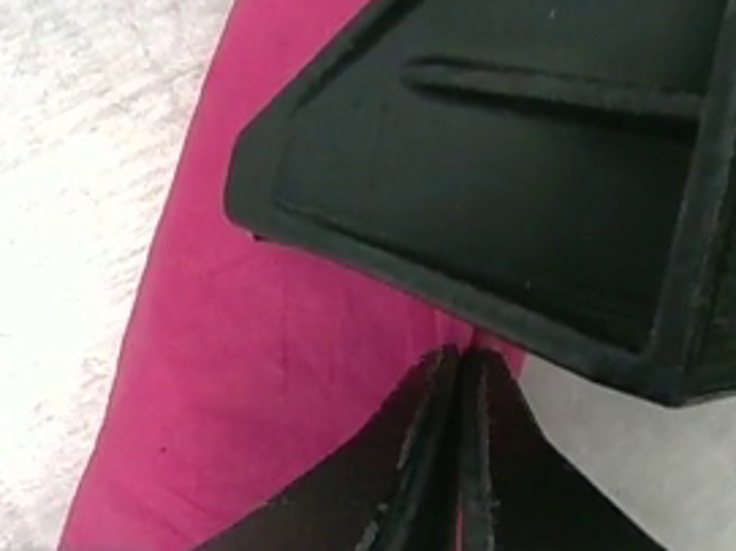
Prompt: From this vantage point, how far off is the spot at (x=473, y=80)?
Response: 4.6 inches

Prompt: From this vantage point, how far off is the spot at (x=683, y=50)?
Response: 4.0 inches

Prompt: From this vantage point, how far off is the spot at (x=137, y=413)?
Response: 7.0 inches

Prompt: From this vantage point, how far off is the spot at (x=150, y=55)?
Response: 8.1 inches

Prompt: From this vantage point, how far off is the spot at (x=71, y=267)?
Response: 8.0 inches

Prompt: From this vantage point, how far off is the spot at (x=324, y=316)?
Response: 6.5 inches

